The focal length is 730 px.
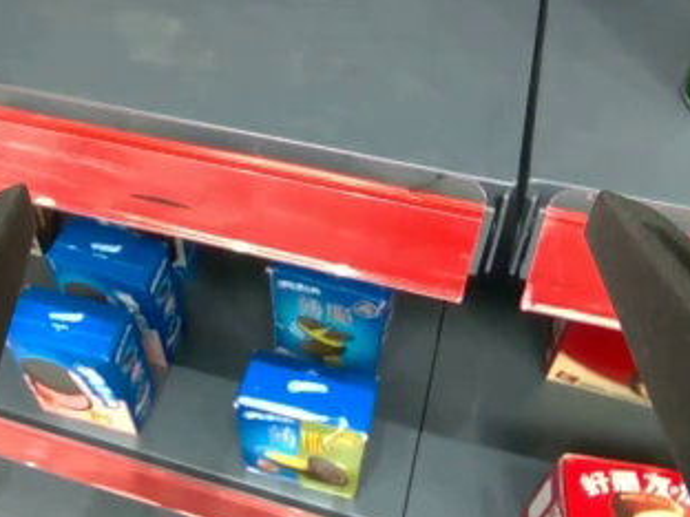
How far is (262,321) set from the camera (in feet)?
2.402

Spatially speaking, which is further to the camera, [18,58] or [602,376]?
[602,376]

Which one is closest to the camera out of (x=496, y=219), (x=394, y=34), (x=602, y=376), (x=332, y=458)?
(x=496, y=219)

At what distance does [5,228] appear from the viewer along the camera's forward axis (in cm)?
10.5

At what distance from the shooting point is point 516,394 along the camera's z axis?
2.302 ft

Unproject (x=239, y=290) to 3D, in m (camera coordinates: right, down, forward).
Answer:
(-0.112, 0.033, 0.756)

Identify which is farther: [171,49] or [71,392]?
[71,392]

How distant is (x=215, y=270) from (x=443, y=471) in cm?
30.5

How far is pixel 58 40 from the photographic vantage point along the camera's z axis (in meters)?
0.321

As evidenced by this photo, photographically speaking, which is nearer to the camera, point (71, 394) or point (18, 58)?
point (18, 58)

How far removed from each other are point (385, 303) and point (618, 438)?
10.16 inches

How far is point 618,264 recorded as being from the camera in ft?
0.400

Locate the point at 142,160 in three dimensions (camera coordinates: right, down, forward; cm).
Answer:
(-8.3, -4.0, 28.6)

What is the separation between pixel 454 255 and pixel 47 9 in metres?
0.229

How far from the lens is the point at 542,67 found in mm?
313

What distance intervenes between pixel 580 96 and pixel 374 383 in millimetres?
309

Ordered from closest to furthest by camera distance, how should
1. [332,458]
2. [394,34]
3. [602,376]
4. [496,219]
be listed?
[496,219], [394,34], [332,458], [602,376]

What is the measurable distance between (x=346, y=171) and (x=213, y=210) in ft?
0.186

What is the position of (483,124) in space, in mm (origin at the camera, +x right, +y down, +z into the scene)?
(54, -53, 292)

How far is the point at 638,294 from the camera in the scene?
0.116 meters

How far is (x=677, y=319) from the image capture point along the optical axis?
0.104m

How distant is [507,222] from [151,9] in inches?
7.72

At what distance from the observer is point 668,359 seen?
107 mm
